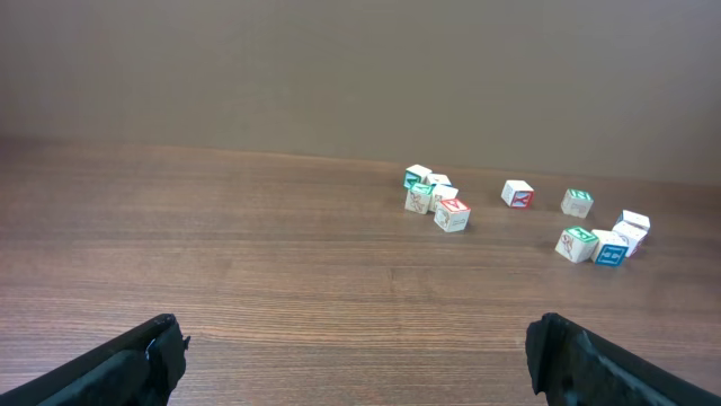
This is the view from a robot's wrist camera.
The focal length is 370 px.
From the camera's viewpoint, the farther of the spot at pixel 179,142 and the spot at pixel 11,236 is the spot at pixel 179,142.
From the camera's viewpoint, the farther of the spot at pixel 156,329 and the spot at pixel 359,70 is the spot at pixel 359,70.
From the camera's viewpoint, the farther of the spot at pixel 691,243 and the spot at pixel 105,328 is the spot at pixel 691,243.
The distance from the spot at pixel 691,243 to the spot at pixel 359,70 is 52 centimeters.
